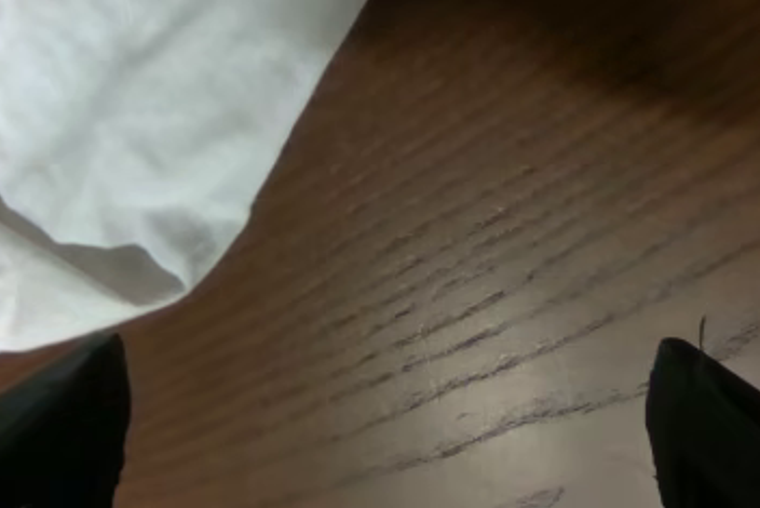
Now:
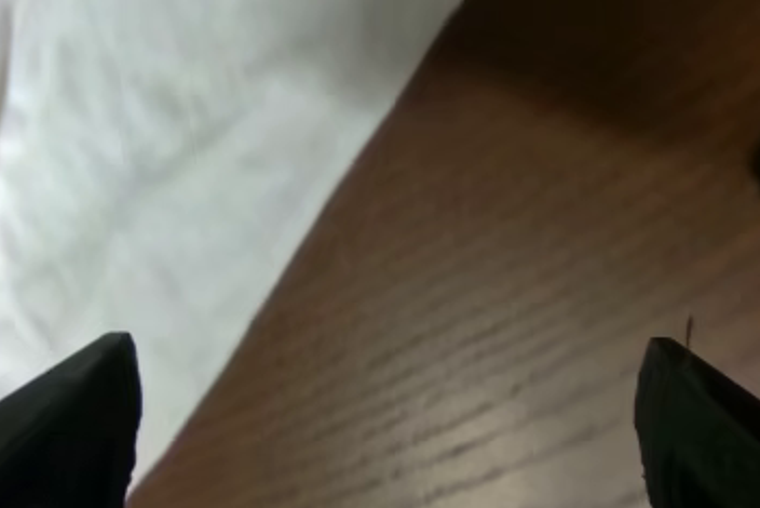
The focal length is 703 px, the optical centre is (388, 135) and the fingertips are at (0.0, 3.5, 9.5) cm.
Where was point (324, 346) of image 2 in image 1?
[326, 239]
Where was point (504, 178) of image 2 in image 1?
[514, 47]
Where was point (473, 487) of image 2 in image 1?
[488, 377]
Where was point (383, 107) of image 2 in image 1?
out of view
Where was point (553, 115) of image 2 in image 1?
out of view
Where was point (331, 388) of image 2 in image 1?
[335, 281]
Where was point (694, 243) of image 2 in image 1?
[727, 109]
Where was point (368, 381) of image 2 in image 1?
[373, 272]
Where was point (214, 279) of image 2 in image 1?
[208, 162]
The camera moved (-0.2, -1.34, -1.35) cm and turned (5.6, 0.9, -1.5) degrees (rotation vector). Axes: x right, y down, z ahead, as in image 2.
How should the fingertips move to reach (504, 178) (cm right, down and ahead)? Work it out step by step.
In image 1: (514, 47)
Lens distortion: small
Corrected for the turn = (514, 47) rotated by (-5.6, -0.9, 1.5) degrees = (503, 119)
Disparity in y = 119 - 178 = -59 px
Pixels from centre = 119 - 135 = -16 px
Depth = (focal length × move down - pixels from centre × move ahead) / disparity = (703 × (-1.34) - (-16) × (-1.35)) / (-59) = (-942.02 - 21.6) / (-59) = -963.62 / (-59) = 16.3 cm
Right of the camera = (x - centre x) × depth / focal length = (504 - 388) × 16.3 / 703 = 2.7 cm
Down from the camera = (y - centre y) × depth / focal length = (178 - 135) × 16.3 / 703 = 1.0 cm
Offset = (right, down, depth) - fingertips = (2.7, 1.0, 16.3) - (0.0, 3.5, 9.5) = (2.7, -2.5, 6.8) cm
Would the fingertips close on that exact spot? no
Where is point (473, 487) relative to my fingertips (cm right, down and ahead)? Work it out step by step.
In image 1: (488, 377)
Lens distortion: small
Corrected for the turn = (488, 377) rotated by (-5.6, -0.9, 1.5) degrees = (473, 459)
Disparity in y = 459 - 487 = -28 px
Pixels from centre = 459 - 135 = 324 px
Depth = (focal length × move down - pixels from centre × move ahead) / disparity = (703 × (-1.34) - 324 × (-1.35)) / (-28) = (-942.02 - (-437.4)) / (-28) = -504.62 / (-28) = 18.0 cm
Right of the camera = (x - centre x) × depth / focal length = (473 - 388) × 18.0 / 703 = 2.2 cm
Down from the camera = (y - centre y) × depth / focal length = (487 - 135) × 18.0 / 703 = 9.0 cm
Offset = (right, down, depth) - fingertips = (2.2, 9.0, 18.0) - (0.0, 3.5, 9.5) = (2.2, 5.5, 8.5) cm
Would the fingertips close on that exact spot? no
